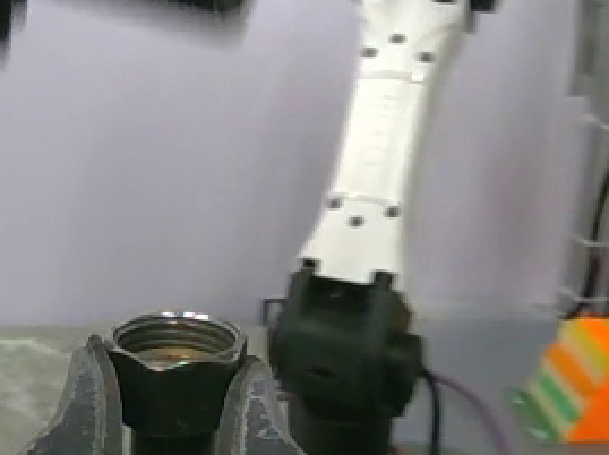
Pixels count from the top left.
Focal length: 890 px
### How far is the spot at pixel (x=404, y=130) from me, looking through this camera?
50.8 centimetres

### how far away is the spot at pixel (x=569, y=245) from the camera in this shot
85.0 centimetres

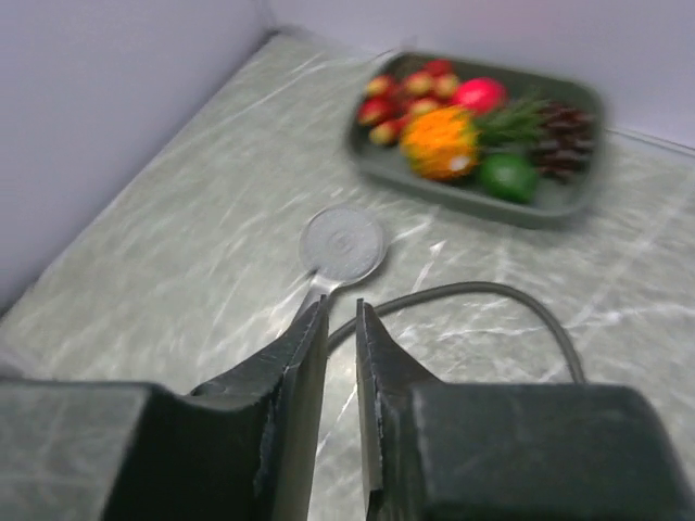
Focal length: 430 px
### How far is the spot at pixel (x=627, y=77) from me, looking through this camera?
58.9 centimetres

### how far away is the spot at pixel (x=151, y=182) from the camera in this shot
71.4 centimetres

